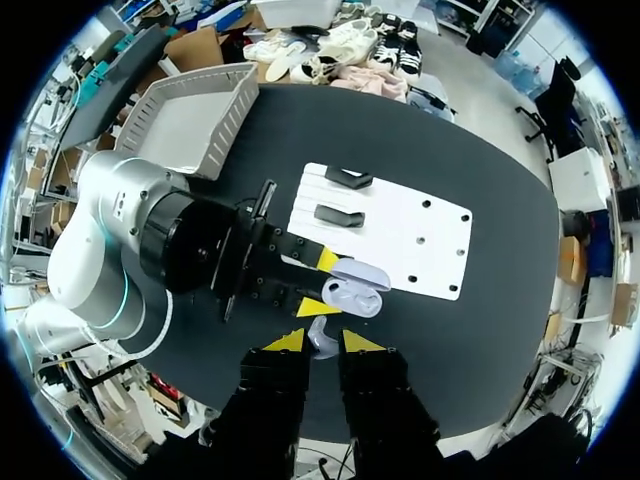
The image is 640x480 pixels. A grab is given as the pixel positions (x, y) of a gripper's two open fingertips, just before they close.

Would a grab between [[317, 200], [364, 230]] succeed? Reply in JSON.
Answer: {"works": true}

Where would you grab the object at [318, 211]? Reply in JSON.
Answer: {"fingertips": [[307, 218], [368, 219]]}

